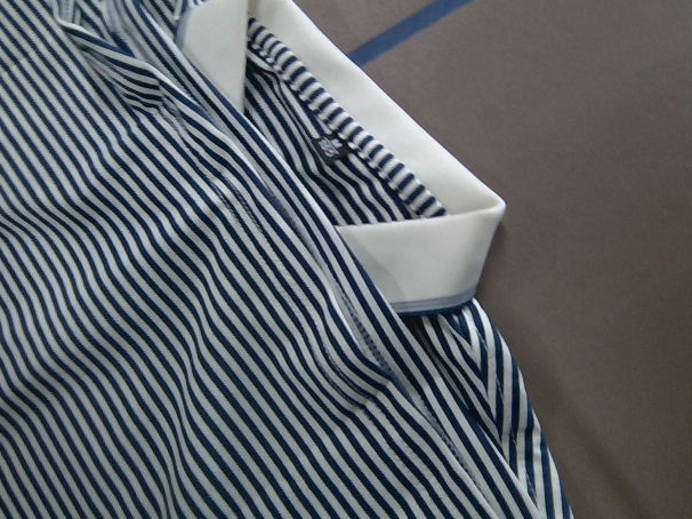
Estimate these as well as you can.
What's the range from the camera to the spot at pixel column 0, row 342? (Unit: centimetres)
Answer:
Approximately 24.8cm.
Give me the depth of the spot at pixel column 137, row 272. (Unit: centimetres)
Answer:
Approximately 24.0cm.
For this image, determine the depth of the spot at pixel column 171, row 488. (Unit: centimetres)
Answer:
Approximately 22.6cm.
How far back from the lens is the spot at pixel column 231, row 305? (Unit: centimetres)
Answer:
Approximately 23.1cm.
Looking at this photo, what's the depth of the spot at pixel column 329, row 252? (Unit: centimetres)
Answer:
Approximately 22.7cm.
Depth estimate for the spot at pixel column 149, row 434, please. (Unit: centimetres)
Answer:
Approximately 23.4cm.
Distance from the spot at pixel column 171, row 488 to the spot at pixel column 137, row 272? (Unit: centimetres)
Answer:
Approximately 9.5cm.
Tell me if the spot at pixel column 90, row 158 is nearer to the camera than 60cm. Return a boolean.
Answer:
True
